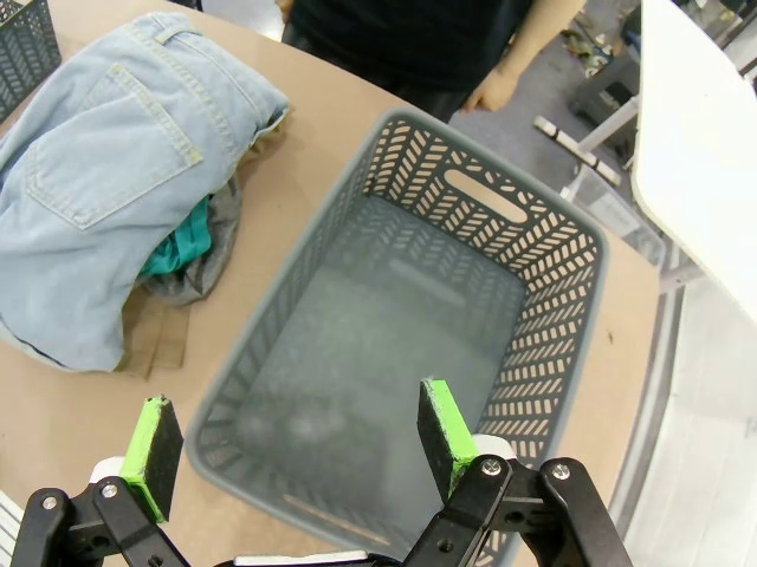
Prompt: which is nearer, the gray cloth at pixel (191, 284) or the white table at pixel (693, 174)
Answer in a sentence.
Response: Measured from the camera, the closer of the gray cloth at pixel (191, 284) and the white table at pixel (693, 174) is the gray cloth.

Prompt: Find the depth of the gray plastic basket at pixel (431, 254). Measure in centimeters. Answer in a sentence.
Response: The depth of the gray plastic basket at pixel (431, 254) is 42.4 cm.

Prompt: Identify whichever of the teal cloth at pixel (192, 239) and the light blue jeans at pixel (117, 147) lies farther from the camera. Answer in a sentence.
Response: Of the teal cloth at pixel (192, 239) and the light blue jeans at pixel (117, 147), the more distant from the viewpoint is the teal cloth.

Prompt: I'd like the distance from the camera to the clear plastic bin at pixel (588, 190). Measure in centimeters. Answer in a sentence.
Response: The z-distance from the camera to the clear plastic bin at pixel (588, 190) is 162.3 cm.

